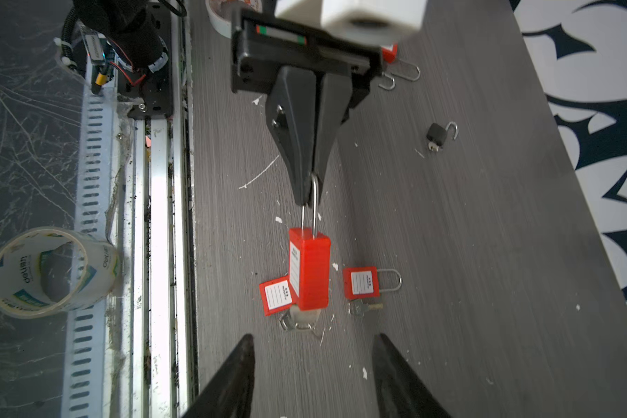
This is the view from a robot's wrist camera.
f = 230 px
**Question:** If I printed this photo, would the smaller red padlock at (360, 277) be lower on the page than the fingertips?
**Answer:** no

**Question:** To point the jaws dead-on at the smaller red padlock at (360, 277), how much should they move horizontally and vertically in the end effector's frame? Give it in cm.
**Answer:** right 6.4 and down 13.8

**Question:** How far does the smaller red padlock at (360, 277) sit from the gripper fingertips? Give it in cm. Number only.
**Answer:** 24.3

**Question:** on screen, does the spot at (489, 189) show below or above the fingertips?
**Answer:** above

